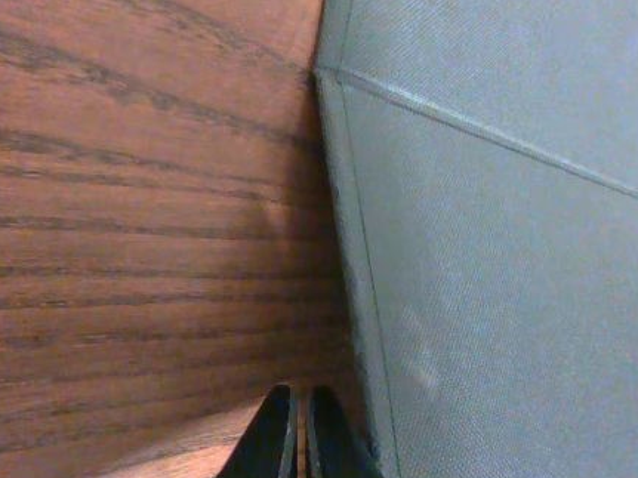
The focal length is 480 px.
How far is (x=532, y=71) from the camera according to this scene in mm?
149

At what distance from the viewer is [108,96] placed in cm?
7.4

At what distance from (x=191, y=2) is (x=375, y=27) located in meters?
0.042

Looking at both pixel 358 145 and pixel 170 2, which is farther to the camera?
pixel 358 145

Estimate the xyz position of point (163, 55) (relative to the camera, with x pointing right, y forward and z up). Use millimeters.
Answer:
(-26, 78, 30)

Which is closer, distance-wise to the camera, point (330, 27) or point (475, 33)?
point (330, 27)

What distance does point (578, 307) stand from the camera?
0.149 meters

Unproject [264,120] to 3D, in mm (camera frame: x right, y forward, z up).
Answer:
(-11, 92, 23)

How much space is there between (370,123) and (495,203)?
0.048 metres

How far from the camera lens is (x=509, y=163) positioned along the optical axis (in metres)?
0.144

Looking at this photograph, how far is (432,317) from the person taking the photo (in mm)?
105

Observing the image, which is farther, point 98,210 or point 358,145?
point 358,145

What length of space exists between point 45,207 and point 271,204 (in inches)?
1.62

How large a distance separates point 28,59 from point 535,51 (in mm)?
139

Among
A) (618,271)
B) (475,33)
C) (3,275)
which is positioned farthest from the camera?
(618,271)

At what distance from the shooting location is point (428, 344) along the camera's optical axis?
101 millimetres

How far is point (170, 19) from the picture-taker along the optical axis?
0.078 metres

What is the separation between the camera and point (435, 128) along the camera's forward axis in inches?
4.79

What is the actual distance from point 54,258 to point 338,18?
7.1cm

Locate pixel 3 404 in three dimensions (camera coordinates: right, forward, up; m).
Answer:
(-0.049, 0.071, -0.026)

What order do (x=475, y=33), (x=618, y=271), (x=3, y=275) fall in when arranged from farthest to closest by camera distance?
(x=618, y=271) > (x=475, y=33) > (x=3, y=275)

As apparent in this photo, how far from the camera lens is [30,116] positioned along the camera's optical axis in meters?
0.067
